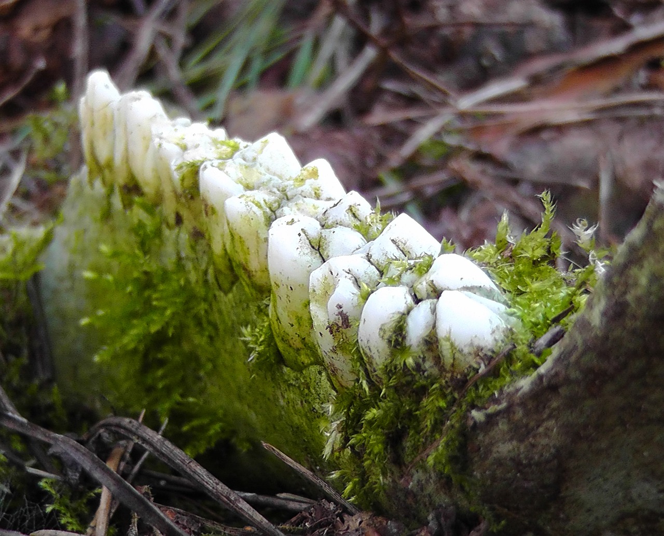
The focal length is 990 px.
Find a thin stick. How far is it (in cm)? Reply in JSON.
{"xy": [313, 479], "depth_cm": 14.0}
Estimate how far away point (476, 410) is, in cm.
12.2
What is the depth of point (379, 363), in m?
0.127
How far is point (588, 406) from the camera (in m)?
0.115
